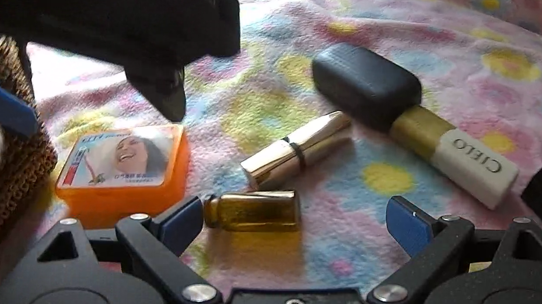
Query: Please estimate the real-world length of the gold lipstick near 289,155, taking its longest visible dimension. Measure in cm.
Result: About 7.3 cm.
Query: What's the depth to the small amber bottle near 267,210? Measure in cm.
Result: About 16.2 cm.
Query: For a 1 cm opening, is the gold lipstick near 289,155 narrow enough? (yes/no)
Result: no
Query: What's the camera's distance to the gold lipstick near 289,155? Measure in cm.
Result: 18.6 cm, roughly.
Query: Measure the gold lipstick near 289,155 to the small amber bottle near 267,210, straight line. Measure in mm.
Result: About 37 mm.
